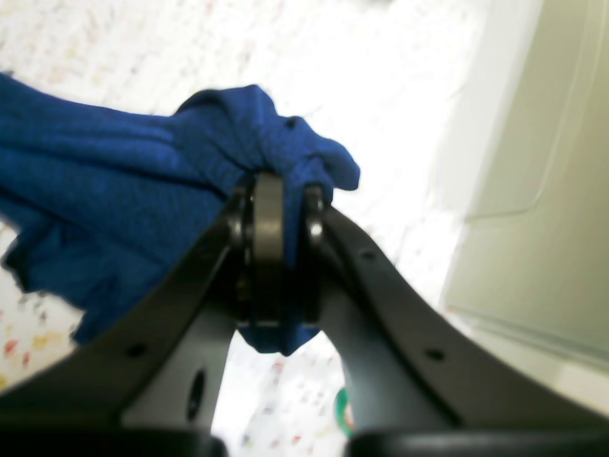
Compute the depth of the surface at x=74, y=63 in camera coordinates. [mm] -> Close to 348 mm.
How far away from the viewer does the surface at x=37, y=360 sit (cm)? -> Maybe 33.2 cm.
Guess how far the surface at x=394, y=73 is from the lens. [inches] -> I'd say 16.2 in.
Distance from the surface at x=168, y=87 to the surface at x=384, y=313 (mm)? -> My estimate is 380 mm.
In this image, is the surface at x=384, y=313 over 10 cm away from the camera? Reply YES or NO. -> NO
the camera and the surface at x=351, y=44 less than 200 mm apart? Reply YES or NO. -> NO
